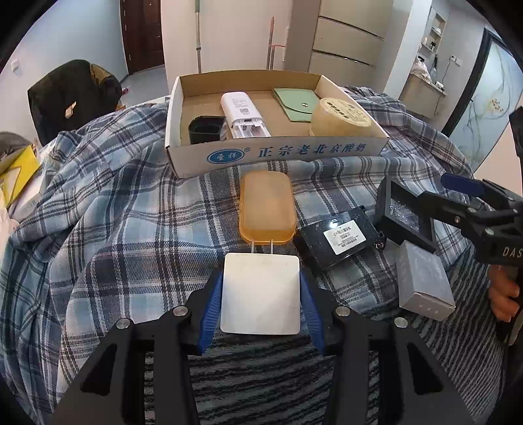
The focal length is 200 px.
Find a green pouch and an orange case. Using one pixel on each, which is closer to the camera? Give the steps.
Green pouch: pixel (296, 105), depth ≈ 25.5 cm
Orange case: pixel (266, 209), depth ≈ 14.0 cm
Depths: 14.0 < 25.5
Closer: orange case
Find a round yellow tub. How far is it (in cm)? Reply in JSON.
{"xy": [342, 118], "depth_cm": 17.5}
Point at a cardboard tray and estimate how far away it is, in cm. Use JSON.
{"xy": [278, 154], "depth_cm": 17.3}
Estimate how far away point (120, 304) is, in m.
0.106
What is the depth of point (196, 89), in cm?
24.3
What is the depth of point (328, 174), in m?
0.185
